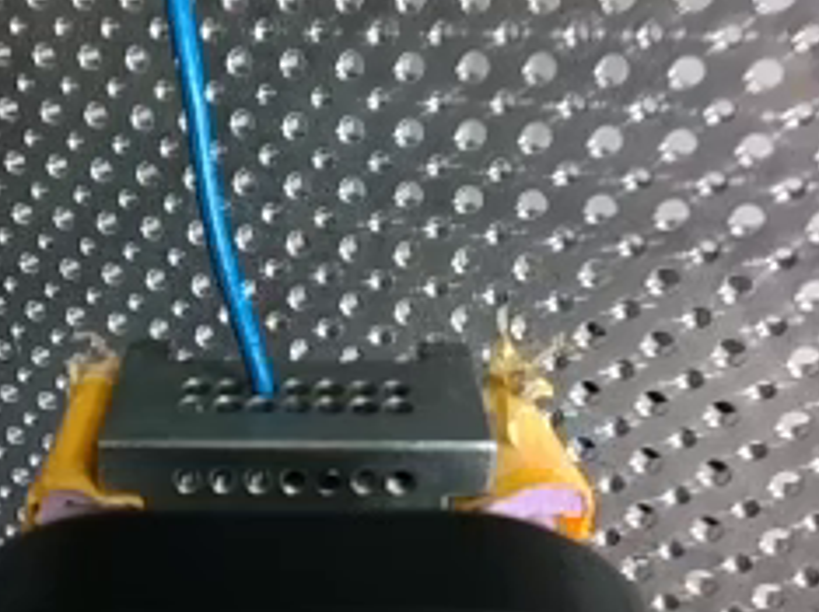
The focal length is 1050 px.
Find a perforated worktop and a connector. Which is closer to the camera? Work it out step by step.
Perforated worktop: pixel (687, 173), depth ≈ 29.4 cm
Connector: pixel (288, 466), depth ≈ 11.4 cm
Depths: 11.4 < 29.4
Closer: connector
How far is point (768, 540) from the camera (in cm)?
32.1
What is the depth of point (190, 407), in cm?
12.0
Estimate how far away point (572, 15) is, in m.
0.29
